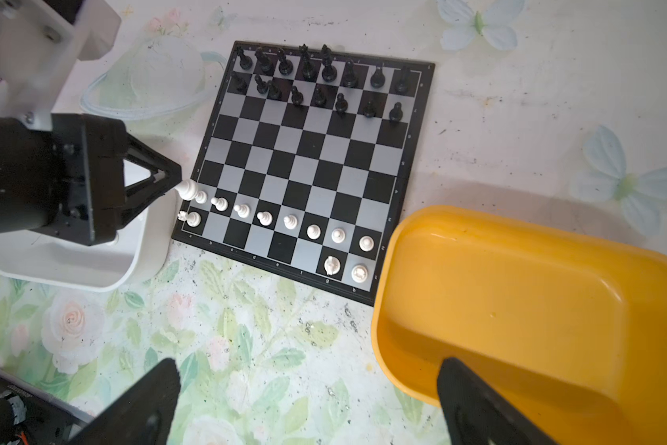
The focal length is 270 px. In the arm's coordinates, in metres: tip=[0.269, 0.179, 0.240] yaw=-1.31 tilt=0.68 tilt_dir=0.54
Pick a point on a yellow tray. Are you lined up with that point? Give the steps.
Yellow tray: at (563, 313)
Spot straight below the gripper: (348, 301)
Gap right in the image ~ 0.217 m
Gap up in the image ~ -0.007 m
Image right, in the arm's axes = (cos(yaw), sin(yaw)) = (cos(-1.31), sin(-1.31)) = (0.258, -0.966)
Image up, in the arm's axes = (-sin(yaw), cos(yaw)) = (0.966, 0.258)
Move = gap right * image right + gap up * image up = 0.217 * (0.258, -0.966) + (-0.007) * (0.966, 0.258) = (0.049, -0.211) m
Goal = tip + move = (0.269, 0.179) + (0.049, -0.211) = (0.318, -0.032) m
Length of the move = sqrt(0.049**2 + (-0.211)**2) = 0.217 m
Lined up (within 0.02 m)? 0.217 >= 0.02, so no
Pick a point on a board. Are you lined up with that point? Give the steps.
Board: at (317, 164)
Spot straight below the gripper: (348, 301)
Gap right in the image ~ -0.033 m
Gap up in the image ~ 0.157 m
Image right, in the arm's axes = (cos(yaw), sin(yaw)) = (cos(-1.31), sin(-1.31)) = (0.258, -0.966)
Image up, in the arm's axes = (-sin(yaw), cos(yaw)) = (0.966, 0.258)
Move = gap right * image right + gap up * image up = -0.033 * (0.258, -0.966) + 0.157 * (0.966, 0.258) = (0.143, 0.072) m
Goal = tip + move = (0.269, 0.179) + (0.143, 0.072) = (0.412, 0.251) m
Length of the move = sqrt(0.143**2 + 0.072**2) = 0.160 m
Lined up (within 0.02 m)? 0.160 >= 0.02, so no
